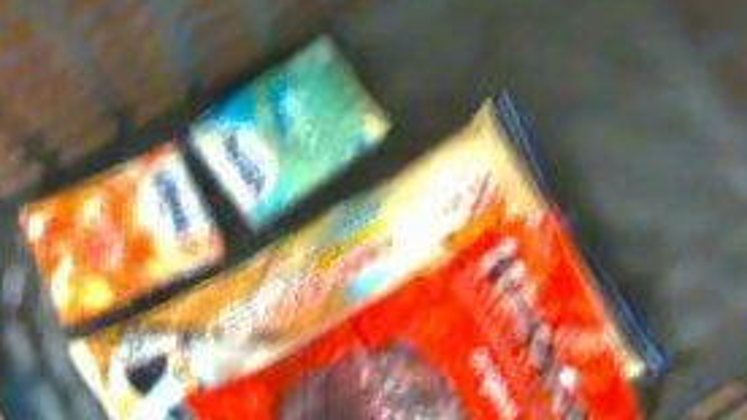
Prompt: If a caption for this image read 'the teal pack at (x=304, y=120) is on the left, the small printed pack at (x=453, y=399) is on the right', would the caption contain an error?
Response: no

Prompt: If the photo is flipped horizontally, on which side of the teal pack at (x=304, y=120) would the small printed pack at (x=453, y=399) appear: right or left?
Response: left

Prompt: Which one would be too big for the other's tight-fitting case, the teal pack at (x=304, y=120) or the small printed pack at (x=453, y=399)?
Response: the small printed pack

Prompt: Comparing the small printed pack at (x=453, y=399) with the teal pack at (x=304, y=120), is it an error to call the small printed pack at (x=453, y=399) the larger one?
Response: no

Prompt: If this photo were turned upside down, which would then appear higher in it: the teal pack at (x=304, y=120) or the small printed pack at (x=453, y=399)?
Response: the small printed pack

